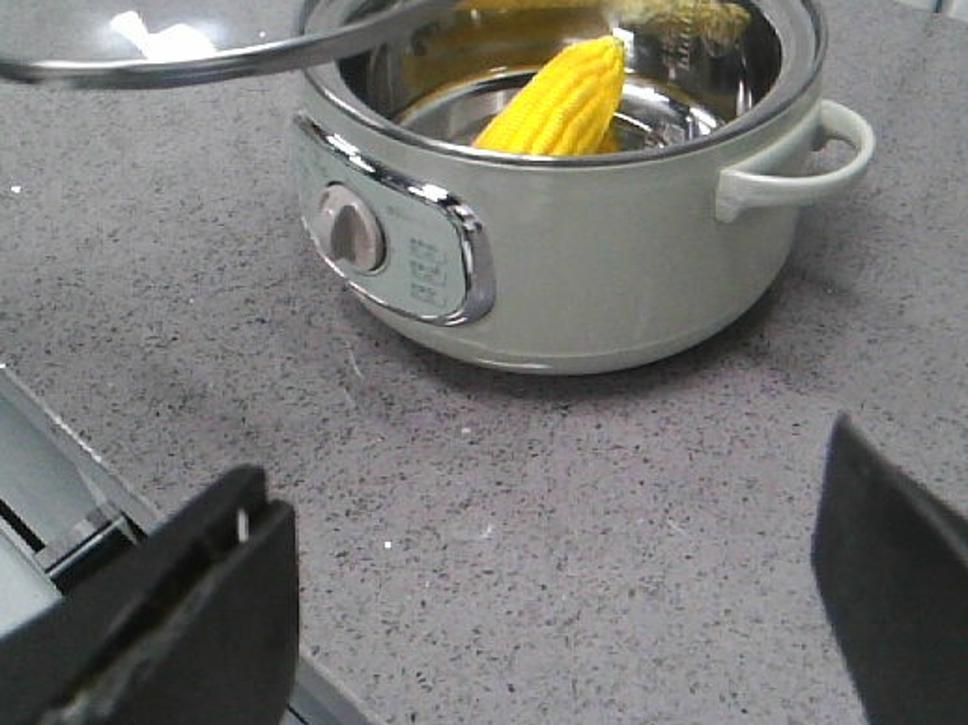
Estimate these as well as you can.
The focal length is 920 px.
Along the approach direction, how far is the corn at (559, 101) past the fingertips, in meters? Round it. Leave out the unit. 0.34
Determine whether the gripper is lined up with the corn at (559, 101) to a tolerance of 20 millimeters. Yes
